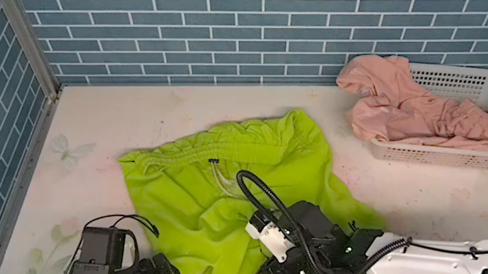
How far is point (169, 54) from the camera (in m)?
1.222
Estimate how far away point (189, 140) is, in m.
1.107
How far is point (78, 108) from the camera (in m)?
1.214
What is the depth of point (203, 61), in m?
1.237
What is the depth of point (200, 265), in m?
0.849
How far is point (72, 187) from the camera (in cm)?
105.1
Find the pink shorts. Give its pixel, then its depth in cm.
(384, 103), 110.2 cm
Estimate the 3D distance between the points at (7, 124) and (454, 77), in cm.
106.1
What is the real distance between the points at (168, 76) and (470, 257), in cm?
94.1
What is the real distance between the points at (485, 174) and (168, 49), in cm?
81.9
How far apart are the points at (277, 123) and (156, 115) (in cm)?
31.5
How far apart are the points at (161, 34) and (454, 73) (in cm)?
72.4
